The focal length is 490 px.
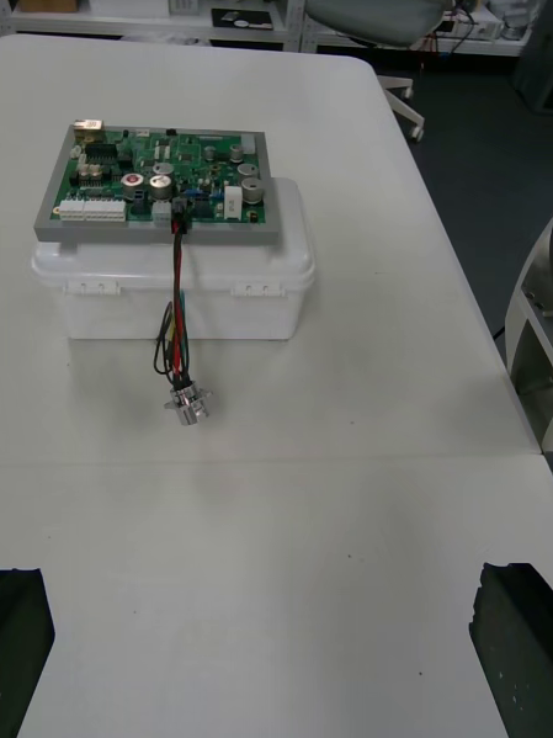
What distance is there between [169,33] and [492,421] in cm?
278.1

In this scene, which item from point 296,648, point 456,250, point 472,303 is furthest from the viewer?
point 456,250

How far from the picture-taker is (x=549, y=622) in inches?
3.26

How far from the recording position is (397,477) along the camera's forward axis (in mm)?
438

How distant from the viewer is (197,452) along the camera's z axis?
0.43m

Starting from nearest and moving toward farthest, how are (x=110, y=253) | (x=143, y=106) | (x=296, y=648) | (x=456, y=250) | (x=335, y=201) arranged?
(x=296, y=648)
(x=110, y=253)
(x=335, y=201)
(x=143, y=106)
(x=456, y=250)

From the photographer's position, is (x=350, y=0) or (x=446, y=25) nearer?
(x=350, y=0)

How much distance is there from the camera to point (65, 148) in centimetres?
44.1

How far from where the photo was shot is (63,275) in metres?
0.41

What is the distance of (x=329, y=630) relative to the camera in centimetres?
35.7

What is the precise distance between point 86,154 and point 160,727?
1.501 ft

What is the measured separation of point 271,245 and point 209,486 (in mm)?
219

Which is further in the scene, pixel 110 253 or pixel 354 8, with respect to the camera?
pixel 354 8

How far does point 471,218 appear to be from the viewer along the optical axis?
1973mm

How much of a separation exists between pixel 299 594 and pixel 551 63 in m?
3.16

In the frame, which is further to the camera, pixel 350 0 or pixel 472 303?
pixel 350 0

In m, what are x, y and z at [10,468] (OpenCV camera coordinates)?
(-0.225, 0.085, 0.406)

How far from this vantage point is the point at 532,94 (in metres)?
2.67

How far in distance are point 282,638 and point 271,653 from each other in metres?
0.01

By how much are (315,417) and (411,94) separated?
2761 mm

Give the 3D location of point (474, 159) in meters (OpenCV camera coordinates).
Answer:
(0.940, -0.995, 2.268)

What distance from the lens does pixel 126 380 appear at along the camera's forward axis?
46.9cm

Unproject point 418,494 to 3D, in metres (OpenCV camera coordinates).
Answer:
(0.126, 0.112, 0.430)
